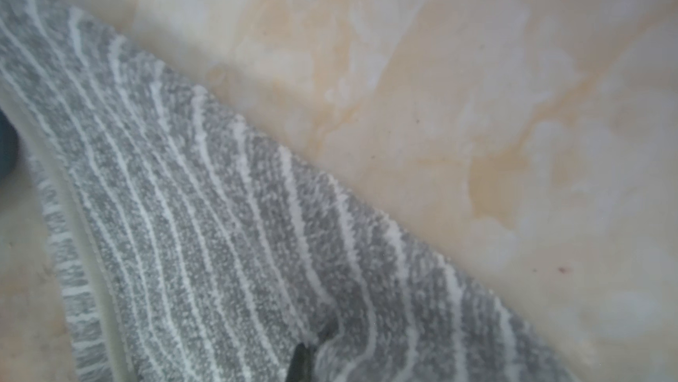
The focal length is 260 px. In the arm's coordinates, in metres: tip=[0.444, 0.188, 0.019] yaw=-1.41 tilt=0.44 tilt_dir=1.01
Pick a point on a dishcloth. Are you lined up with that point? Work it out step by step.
Dishcloth: at (203, 232)
Where the gripper would land: (332, 341)
Offset right in the image ~ -0.049 m
Offset up in the image ~ 0.033 m
Image right, in the arm's axes = (cos(yaw), sin(yaw)) = (cos(-1.41), sin(-1.41)) = (0.160, -0.987)
Image up, in the arm's axes = (-sin(yaw), cos(yaw)) = (0.987, 0.160)
Move = offset right * image right + offset up * image up = -0.049 * (0.160, -0.987) + 0.033 * (0.987, 0.160) = (0.025, 0.054) m
New position = tip + move = (0.444, 0.188) + (0.025, 0.054) = (0.469, 0.242) m
Distance to move = sqrt(0.025**2 + 0.054**2) = 0.060 m
Lined up (within 0.02 m)? 0.060 >= 0.02, so no
